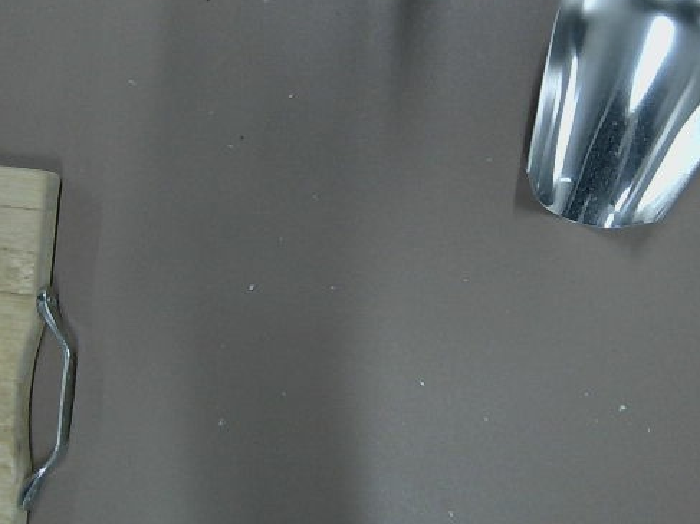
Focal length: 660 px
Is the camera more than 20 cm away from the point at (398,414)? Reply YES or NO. YES.
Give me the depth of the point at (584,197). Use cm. 31.9 cm.
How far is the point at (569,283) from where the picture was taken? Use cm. 33.4 cm.
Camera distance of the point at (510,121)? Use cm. 33.4 cm.
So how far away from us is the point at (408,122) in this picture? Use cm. 33.8 cm.
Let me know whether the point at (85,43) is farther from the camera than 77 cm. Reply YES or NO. NO.
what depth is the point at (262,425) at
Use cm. 34.9 cm.
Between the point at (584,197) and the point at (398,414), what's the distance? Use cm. 14.2 cm.
